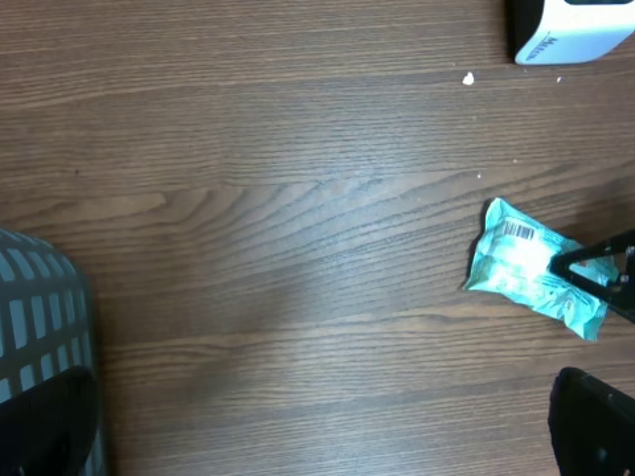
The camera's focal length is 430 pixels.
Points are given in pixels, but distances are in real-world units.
distance from the spot at 254,161 to the spot at 160,372:
19.6 centimeters.
distance from the spot at 515,228 to the spot at 156,204:
31.0 centimeters.
distance from the spot at 377,29 to the spot at 618,130:
24.9 centimeters.
closer to camera (the spot at 619,397 vs the spot at 160,372):
The spot at 619,397.
